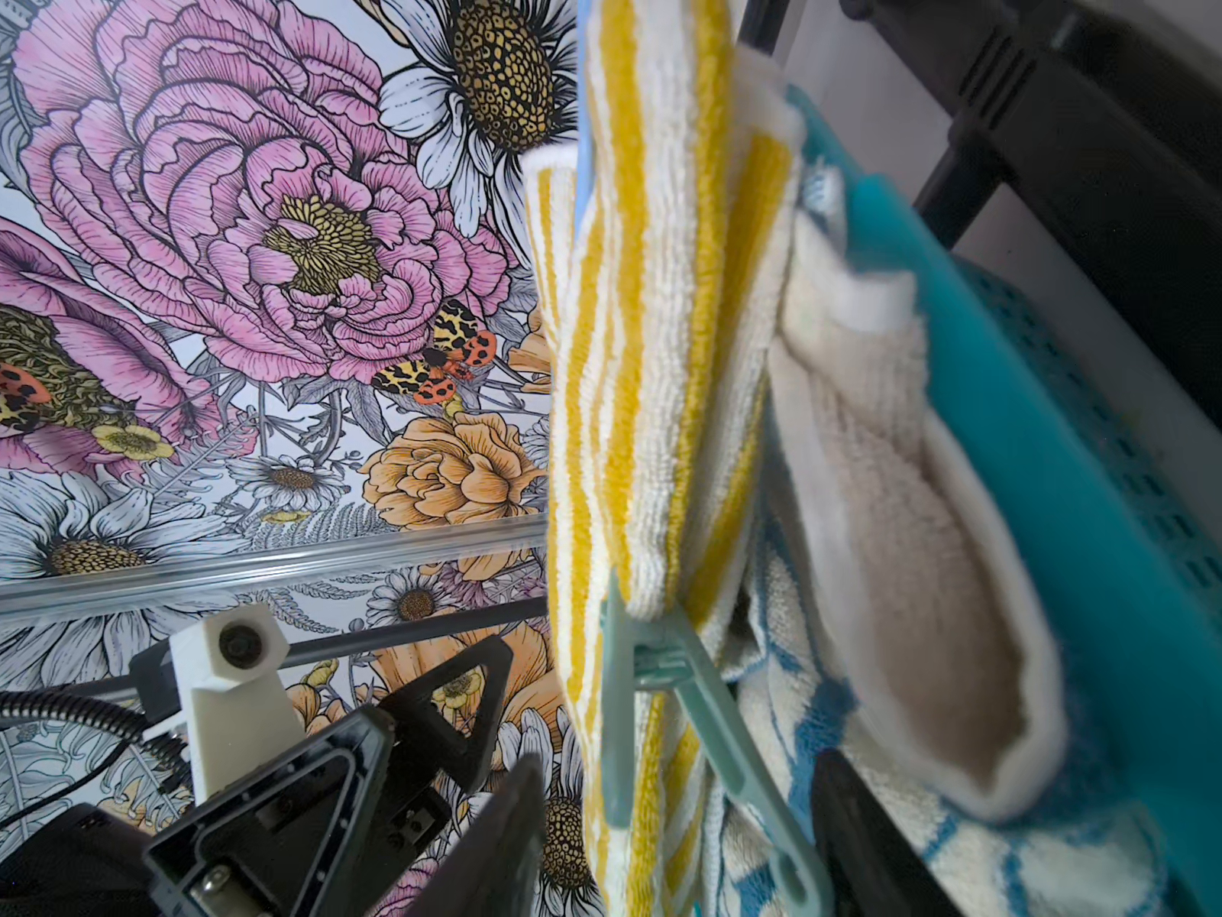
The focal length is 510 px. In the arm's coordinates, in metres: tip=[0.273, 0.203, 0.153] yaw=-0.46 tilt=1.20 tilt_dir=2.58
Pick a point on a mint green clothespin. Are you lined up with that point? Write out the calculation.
Mint green clothespin: at (656, 657)
Where the gripper would land if lowered vertically: (710, 761)
Gap right in the picture ≈ -0.018 m
Gap up in the picture ≈ 0.010 m
Picture right, in the arm's axes = (cos(yaw), sin(yaw)) = (cos(-0.46), sin(-0.46)) = (0.896, -0.444)
Picture up, in the arm's axes = (-sin(yaw), cos(yaw)) = (0.444, 0.896)
Move = gap right * picture right + gap up * picture up = -0.018 * (0.896, -0.444) + 0.010 * (0.444, 0.896) = (-0.012, 0.017) m
Goal = tip + move = (0.273, 0.203) + (-0.012, 0.017) = (0.261, 0.220) m
Length of the move = sqrt((-0.012)^2 + 0.017^2) = 0.021 m
Lined up (within 0.02 m)? 0.021 >= 0.02, so no
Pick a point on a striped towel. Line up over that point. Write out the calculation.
Striped towel: at (661, 288)
Where the gripper would land if lowered vertically: (710, 761)
Gap right in the picture ≈ -0.016 m
Gap up in the picture ≈ 0.078 m
Picture right, in the arm's axes = (cos(yaw), sin(yaw)) = (cos(-0.46), sin(-0.46)) = (0.896, -0.444)
Picture up, in the arm's axes = (-sin(yaw), cos(yaw)) = (0.444, 0.896)
Move = gap right * picture right + gap up * picture up = -0.016 * (0.896, -0.444) + 0.078 * (0.444, 0.896) = (0.020, 0.077) m
Goal = tip + move = (0.273, 0.203) + (0.020, 0.077) = (0.293, 0.280) m
Length of the move = sqrt(0.020^2 + 0.077^2) = 0.080 m
Lined up before moving (within 0.02 m)? 0.080 >= 0.02, so no
